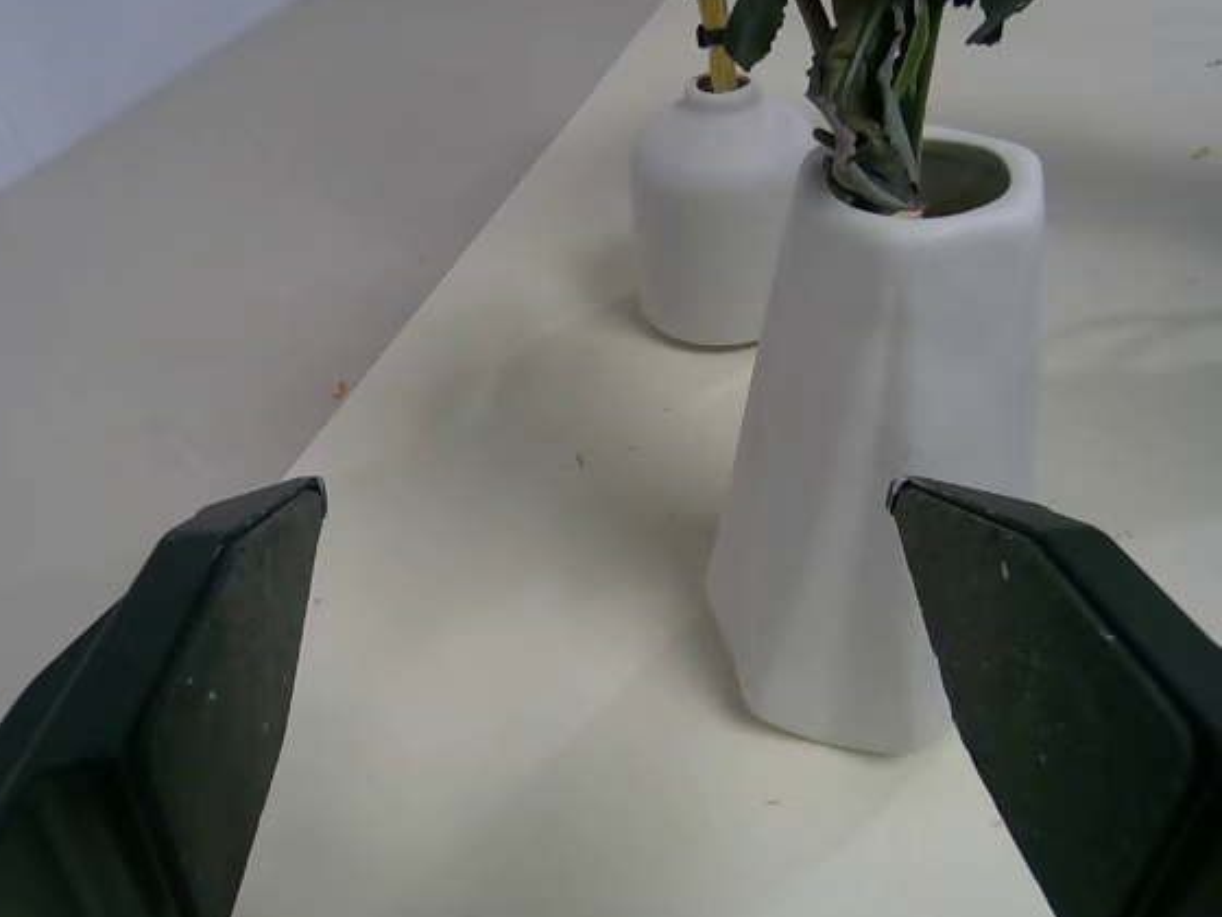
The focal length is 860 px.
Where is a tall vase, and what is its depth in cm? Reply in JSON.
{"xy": [900, 339], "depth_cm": 14.4}
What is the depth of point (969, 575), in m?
0.087
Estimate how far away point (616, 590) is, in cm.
25.7
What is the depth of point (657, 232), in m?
0.309
